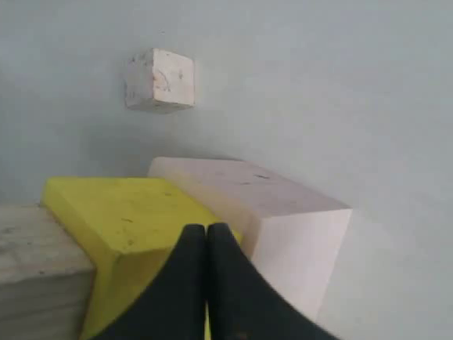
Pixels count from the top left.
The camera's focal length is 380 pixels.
Query: Along the viewing direction, how far away is the large pale wood cube located at [159, 74]? I need it in cm. Digits only.
Result: 28.6
Query: Looking at the picture, what's the actual width of the large pale wood cube located at [159, 74]? I need it in cm. Digits only.
Result: 5.3
